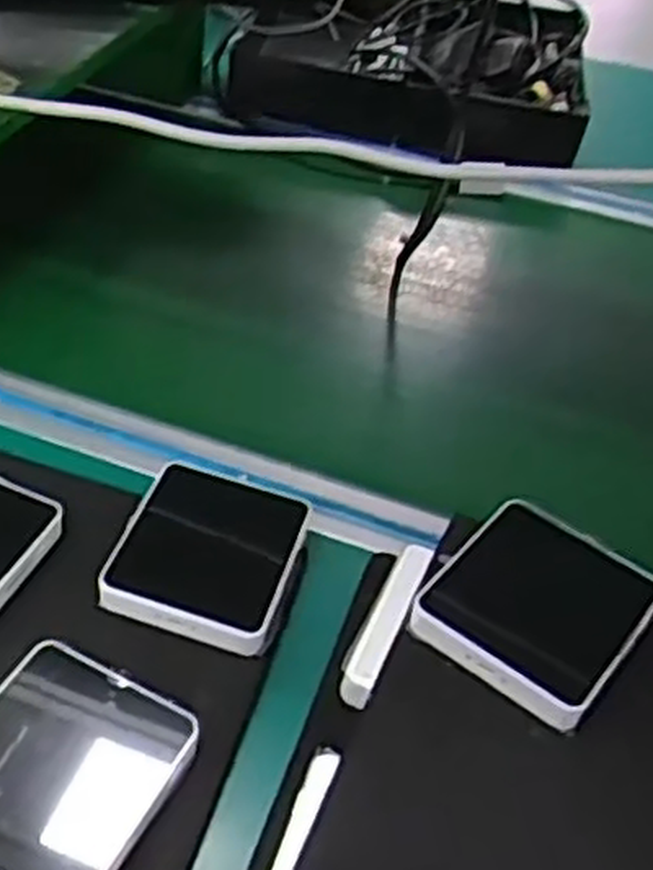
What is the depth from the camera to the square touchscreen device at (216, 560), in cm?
52.3
